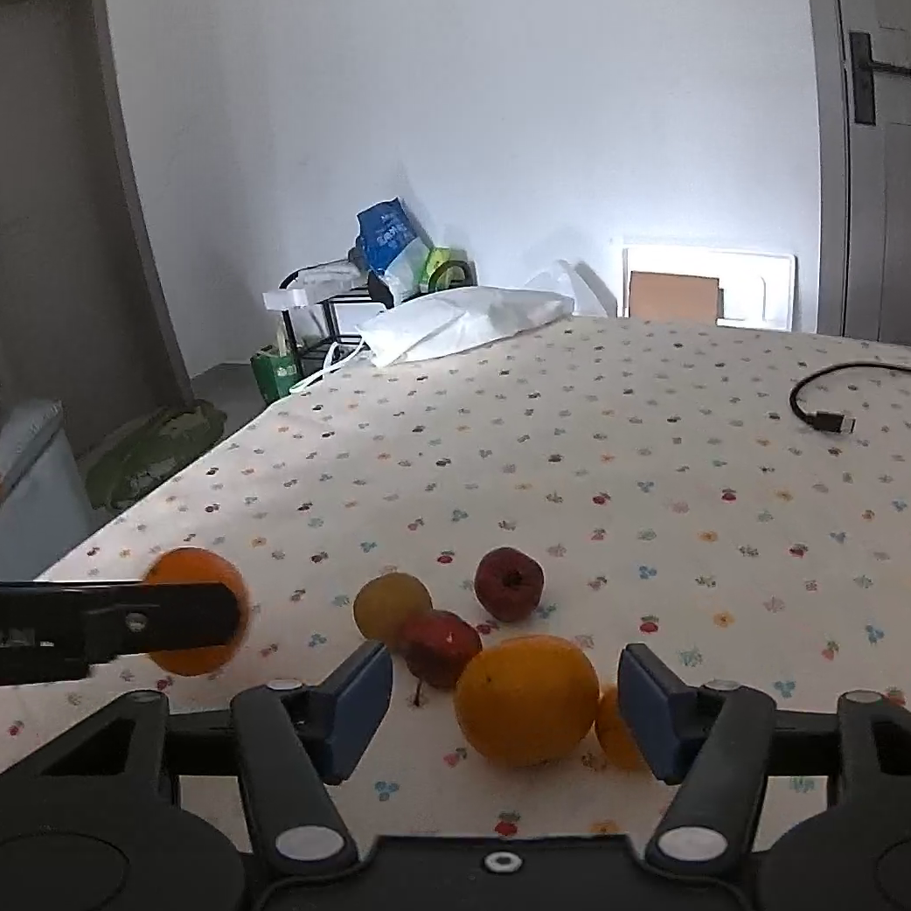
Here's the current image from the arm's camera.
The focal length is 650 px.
required jaw opening for the brownish fruit at pixel (506, 579)	2.4 cm
estimated width of the small round orange fruit at pixel (530, 693)	3.9 cm
the brownish fruit at pixel (506, 579) distance from viewpoint	22.2 cm
